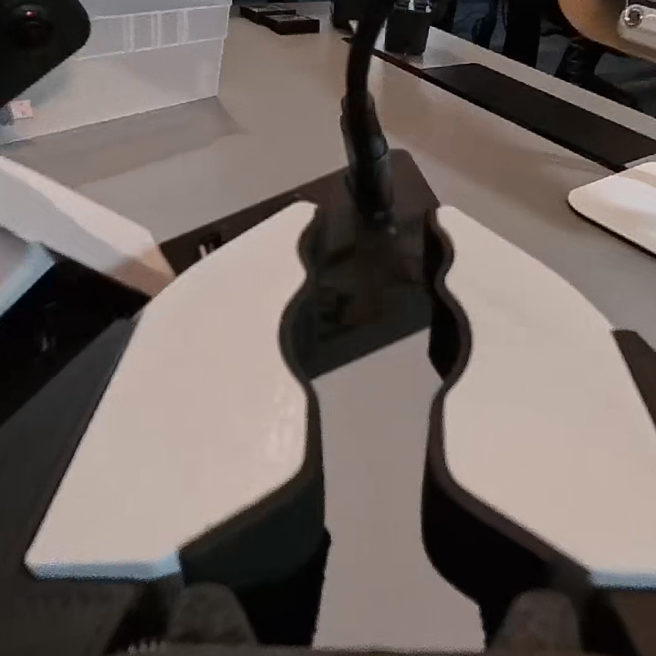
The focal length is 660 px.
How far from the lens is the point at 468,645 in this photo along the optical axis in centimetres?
21.7

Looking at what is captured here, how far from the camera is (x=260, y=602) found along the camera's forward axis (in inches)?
8.69

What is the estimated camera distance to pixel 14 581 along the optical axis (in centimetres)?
6.9

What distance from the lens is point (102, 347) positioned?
9.4cm

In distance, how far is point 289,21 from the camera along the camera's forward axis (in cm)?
71.9

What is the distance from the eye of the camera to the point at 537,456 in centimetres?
7.6

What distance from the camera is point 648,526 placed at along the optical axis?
0.069 m
